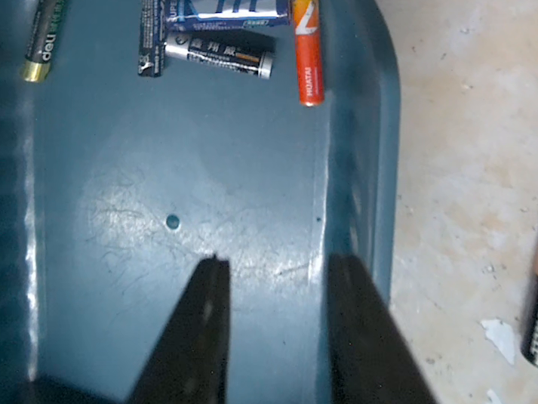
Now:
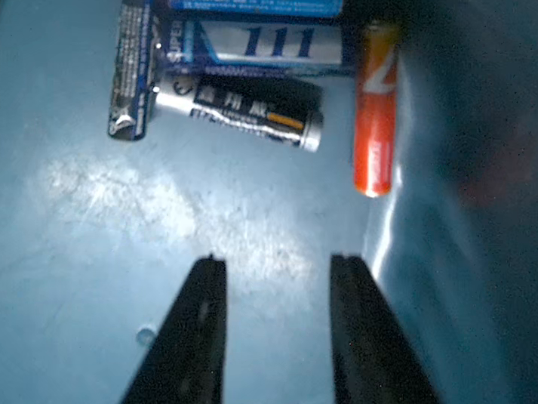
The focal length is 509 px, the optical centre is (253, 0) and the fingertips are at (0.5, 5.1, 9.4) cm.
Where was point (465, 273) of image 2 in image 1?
[368, 150]
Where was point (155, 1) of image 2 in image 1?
out of view
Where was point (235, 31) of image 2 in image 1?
[209, 0]
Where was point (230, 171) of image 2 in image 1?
[216, 93]
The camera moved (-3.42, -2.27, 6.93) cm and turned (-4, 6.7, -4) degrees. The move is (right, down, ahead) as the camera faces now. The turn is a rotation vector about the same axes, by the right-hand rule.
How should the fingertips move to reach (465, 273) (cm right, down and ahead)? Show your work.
In image 1: (368, 150)
Lens distortion: small
Without the rotation = (368, 150) rotated by (4, -6.7, 4) degrees = (296, 115)
Parallax in x = 296 - 465 = -169 px
Pixels from centre = 296 - 253 = 43 px
Depth = (focal length * move right - pixels from centre * move ahead) / parallax = (509 * (-3.42) - 43 * 6.93) / (-169) = (-1740.78 - 297.99) / (-169) = -2038.77 / (-169) = 12.1 cm
Right of the camera: about 5.1 cm
Down from the camera: about 6.1 cm
Offset = (right, down, depth) - fingertips = (5.1, 6.1, 12.1) - (0.5, 5.1, 9.4) = (4.6, 1.0, 2.7) cm
Between the fingers? no
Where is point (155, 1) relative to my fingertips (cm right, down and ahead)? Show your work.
In image 1: out of view, so can't triangulate
Depth: about 12.3 cm
Right of the camera = (x - centre x) * depth / focal length = (155 - 253) * 12.3 / 509 = -2.4 cm
Down from the camera = (y - centre y) * depth / focal length = (1 - 0) * 12.3 / 509 = 0.0 cm
Offset = (right, down, depth) - fingertips = (-2.4, 0.0, 12.3) - (0.5, 5.1, 9.4) = (-2.9, -5.1, 2.9) cm
Between the fingers? no
